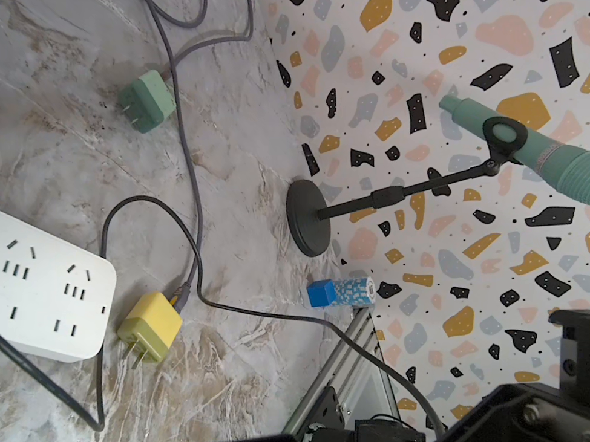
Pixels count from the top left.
[request] If this photo were cut into a left photo and a right photo, which one, left or right, would the yellow charger mostly be missing from?
[reply] right
[request] If the power strip and the yellow charger exchange spots in this image, where does the yellow charger sit relative to the power strip, right or left?
[reply] left
[request] In a left-right mirrored copy of this photo, which side shows the power strip, right or left?
[reply] right
